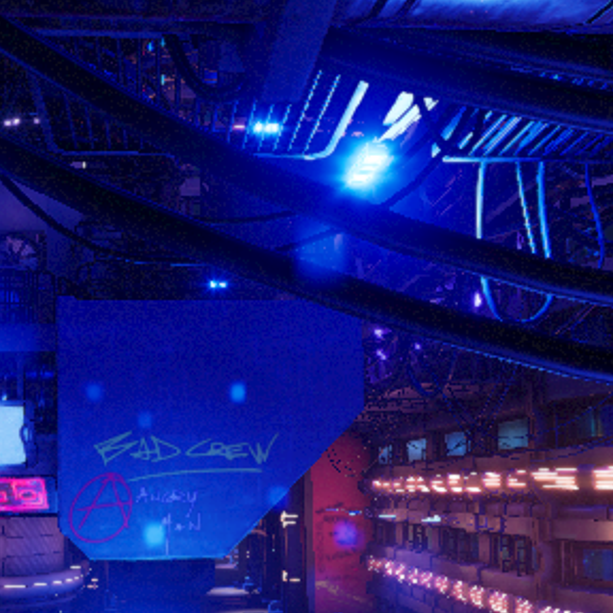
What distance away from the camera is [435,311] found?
9.30 feet

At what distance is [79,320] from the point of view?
15.7m

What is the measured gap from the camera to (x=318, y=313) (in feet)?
56.1

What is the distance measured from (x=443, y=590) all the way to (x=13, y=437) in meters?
22.7

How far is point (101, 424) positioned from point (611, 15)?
14.3m

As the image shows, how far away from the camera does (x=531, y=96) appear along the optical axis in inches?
116

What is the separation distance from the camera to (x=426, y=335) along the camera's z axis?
285cm

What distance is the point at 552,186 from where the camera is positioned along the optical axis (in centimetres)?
1365

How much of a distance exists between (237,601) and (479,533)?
94.2 ft

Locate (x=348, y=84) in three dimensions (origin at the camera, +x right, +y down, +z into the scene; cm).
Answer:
(83, -527, 1904)

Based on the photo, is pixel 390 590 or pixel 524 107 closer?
pixel 524 107

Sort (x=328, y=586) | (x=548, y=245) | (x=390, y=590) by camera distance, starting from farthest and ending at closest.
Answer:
(x=328, y=586), (x=390, y=590), (x=548, y=245)

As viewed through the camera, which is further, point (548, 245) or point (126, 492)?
point (126, 492)

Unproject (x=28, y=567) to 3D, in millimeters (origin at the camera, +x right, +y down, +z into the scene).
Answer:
(-14693, 13722, 32430)

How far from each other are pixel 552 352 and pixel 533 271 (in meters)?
0.42

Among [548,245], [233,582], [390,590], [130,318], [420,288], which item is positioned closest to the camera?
[548,245]

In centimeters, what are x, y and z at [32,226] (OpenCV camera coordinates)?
(-1947, -538, 4800)

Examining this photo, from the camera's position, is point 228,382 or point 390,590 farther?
point 390,590

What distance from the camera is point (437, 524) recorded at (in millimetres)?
32658

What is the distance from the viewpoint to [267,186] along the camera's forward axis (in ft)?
9.90

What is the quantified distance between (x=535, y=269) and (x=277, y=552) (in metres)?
51.1

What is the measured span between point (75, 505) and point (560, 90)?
46.6 ft

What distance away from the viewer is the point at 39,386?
50.9ft
